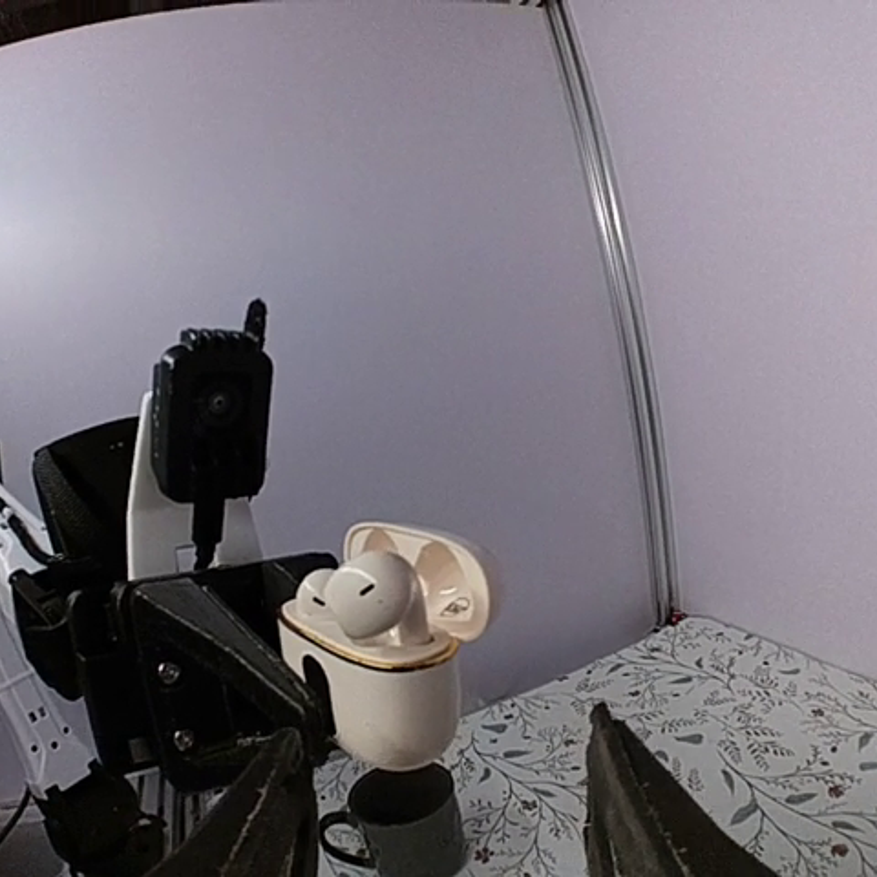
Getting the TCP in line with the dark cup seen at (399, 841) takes 3.3 centimeters left and 38.1 centimeters down.
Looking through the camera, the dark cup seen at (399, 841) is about 42.0 centimeters away.
